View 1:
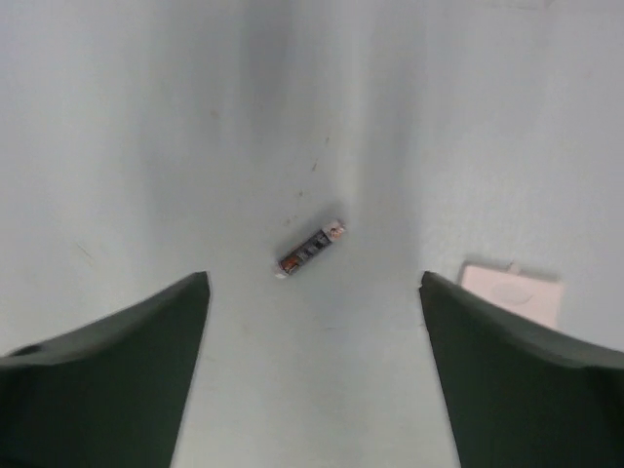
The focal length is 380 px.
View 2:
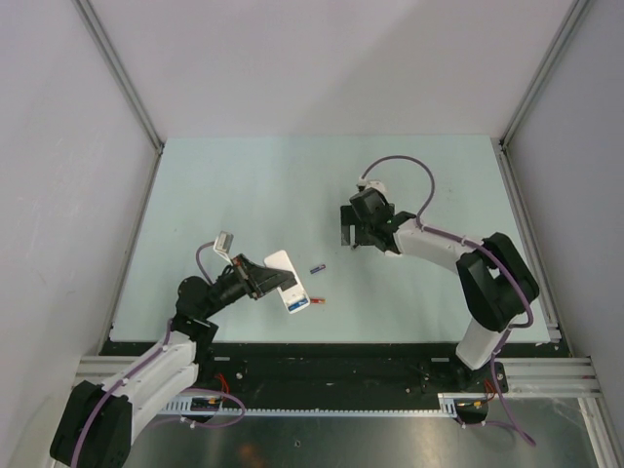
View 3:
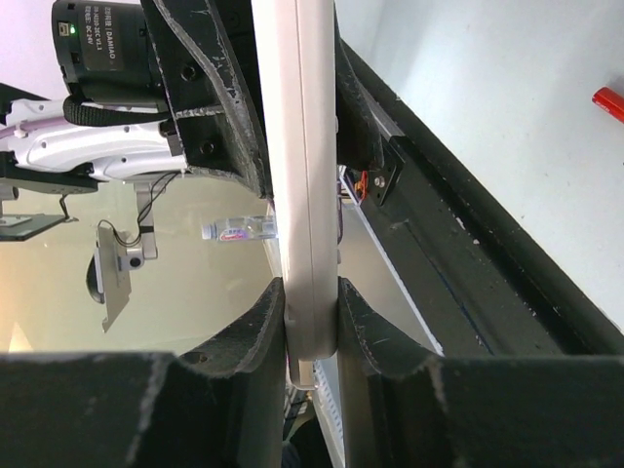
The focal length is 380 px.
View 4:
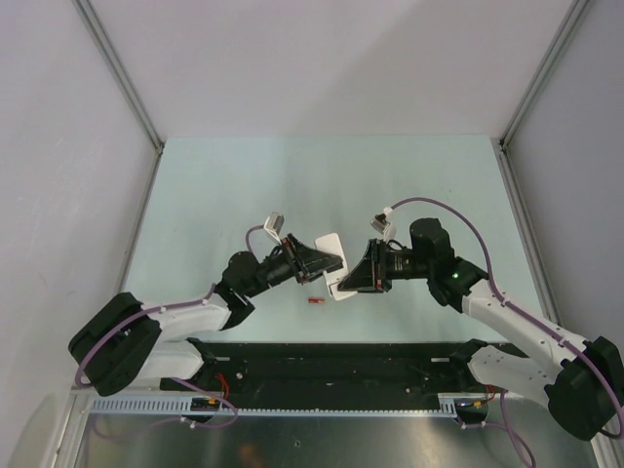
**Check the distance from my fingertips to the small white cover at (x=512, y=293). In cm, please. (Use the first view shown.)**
10.9

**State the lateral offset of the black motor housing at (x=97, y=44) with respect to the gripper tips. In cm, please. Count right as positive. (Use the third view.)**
-11.9

